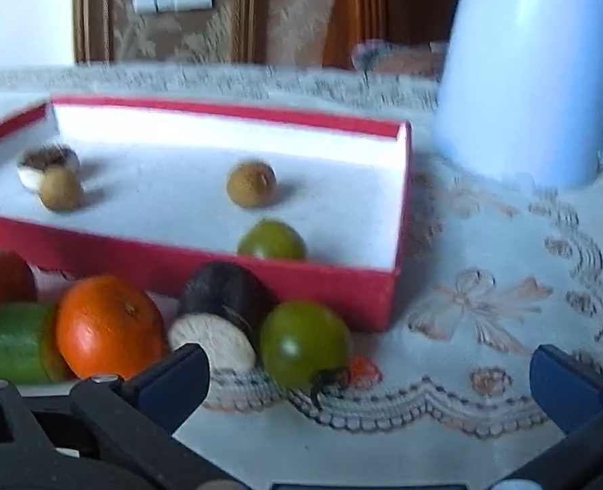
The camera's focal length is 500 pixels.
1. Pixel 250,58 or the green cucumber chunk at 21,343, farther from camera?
pixel 250,58
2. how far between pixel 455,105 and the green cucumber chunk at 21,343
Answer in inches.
13.6 inches
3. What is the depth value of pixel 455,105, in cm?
37.9 centimeters
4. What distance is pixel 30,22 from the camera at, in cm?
85.0 centimeters
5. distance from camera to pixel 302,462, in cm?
16.0 centimeters
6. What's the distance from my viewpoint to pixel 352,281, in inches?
8.0 inches
